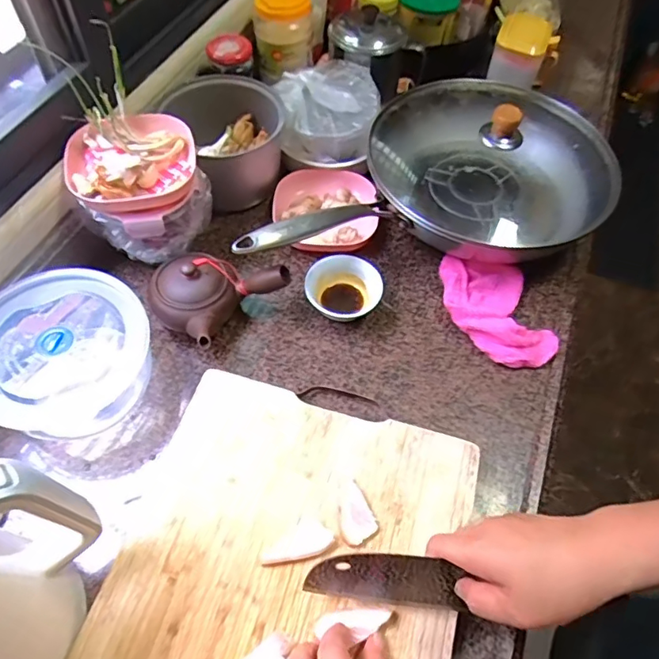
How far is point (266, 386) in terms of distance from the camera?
59.0 centimetres

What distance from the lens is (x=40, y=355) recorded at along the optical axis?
526 mm

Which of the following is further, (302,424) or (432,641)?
(302,424)

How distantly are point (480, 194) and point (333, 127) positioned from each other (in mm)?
224

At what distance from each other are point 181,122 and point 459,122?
1.520 feet

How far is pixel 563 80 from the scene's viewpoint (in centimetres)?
100.7

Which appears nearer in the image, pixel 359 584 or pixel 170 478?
pixel 359 584

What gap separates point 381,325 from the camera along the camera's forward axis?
2.160ft

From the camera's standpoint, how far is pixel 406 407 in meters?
0.601

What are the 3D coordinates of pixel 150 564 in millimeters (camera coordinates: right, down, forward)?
(-163, 215, 481)

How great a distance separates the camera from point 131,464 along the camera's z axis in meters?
0.554

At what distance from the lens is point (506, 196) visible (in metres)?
0.710

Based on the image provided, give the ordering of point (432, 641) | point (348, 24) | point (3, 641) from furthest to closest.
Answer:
1. point (348, 24)
2. point (432, 641)
3. point (3, 641)

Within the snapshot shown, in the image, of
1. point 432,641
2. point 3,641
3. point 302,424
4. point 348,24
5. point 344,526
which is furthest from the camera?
point 348,24

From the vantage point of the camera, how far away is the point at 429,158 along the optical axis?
81.2 centimetres

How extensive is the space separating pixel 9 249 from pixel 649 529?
2.101 ft

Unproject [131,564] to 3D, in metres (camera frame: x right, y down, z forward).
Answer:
(-0.181, 0.215, 0.480)

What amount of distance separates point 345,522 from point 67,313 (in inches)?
13.96

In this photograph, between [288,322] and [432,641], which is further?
[288,322]

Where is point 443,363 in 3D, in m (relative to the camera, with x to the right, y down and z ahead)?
(0.138, 0.042, 0.635)

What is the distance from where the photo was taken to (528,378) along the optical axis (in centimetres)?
62.9

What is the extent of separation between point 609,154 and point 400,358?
402 millimetres

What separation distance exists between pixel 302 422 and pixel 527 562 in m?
0.271
